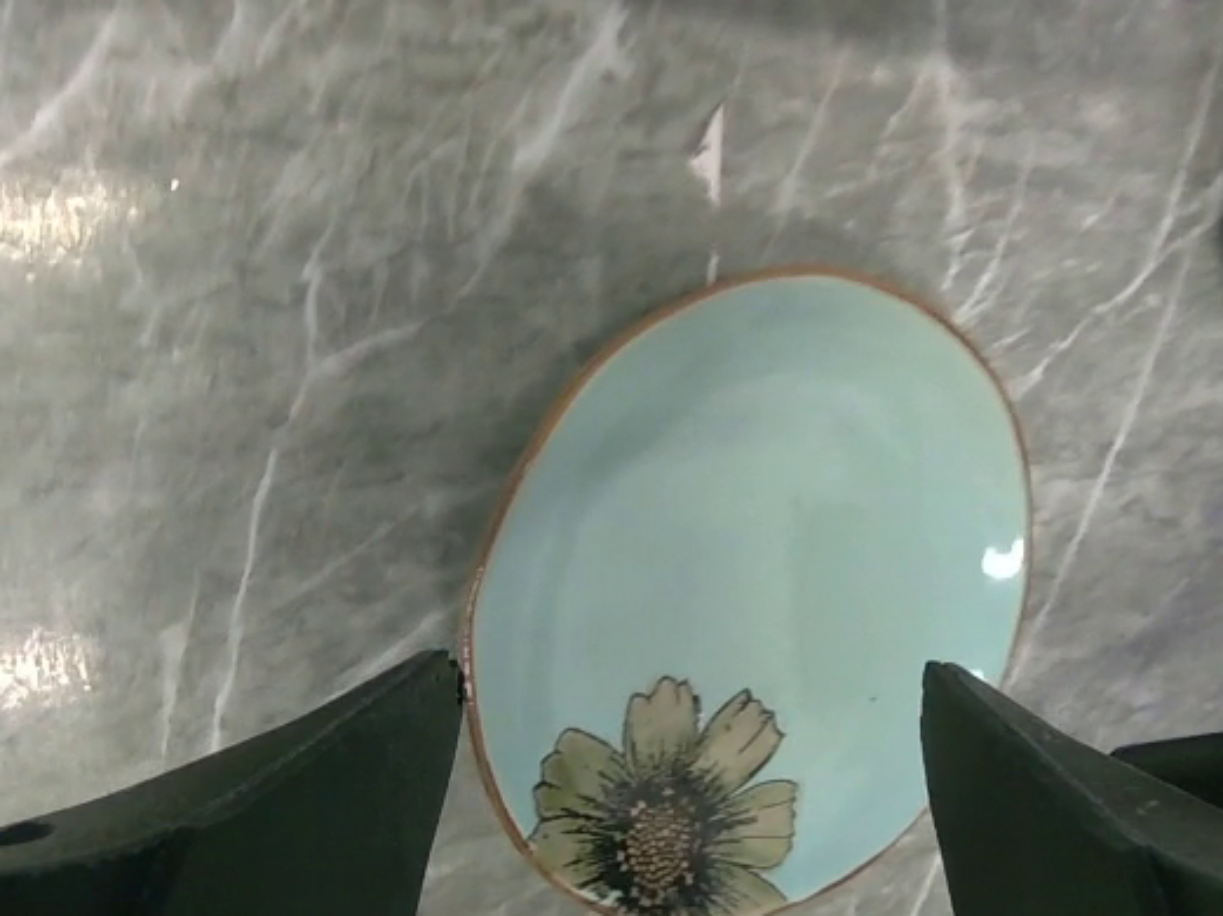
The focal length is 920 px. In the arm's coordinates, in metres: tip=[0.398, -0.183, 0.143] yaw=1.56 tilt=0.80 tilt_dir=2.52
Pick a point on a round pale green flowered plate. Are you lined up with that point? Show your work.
Round pale green flowered plate: pixel (764, 515)
Where the gripper would land if lowered vertically: (523, 565)
Offset right in the image: about 0.077 m
Offset up in the image: about 0.003 m
Image right, in the arm's axes = (cos(yaw), sin(yaw)) = (cos(1.56), sin(1.56)) = (0.011, 1.000)
Image up, in the arm's axes = (-sin(yaw), cos(yaw)) = (-1.000, 0.011)
Move = offset right * image right + offset up * image up = 0.077 * (0.011, 1.000) + 0.003 * (-1.000, 0.011) = (-0.002, 0.077) m
Target = tip + move = (0.398, -0.183) + (-0.002, 0.077) = (0.396, -0.106) m
Length of the move = sqrt((-0.002)^2 + 0.077^2) = 0.077 m
Lined up (within 0.02 m)? 0.077 >= 0.02, so no
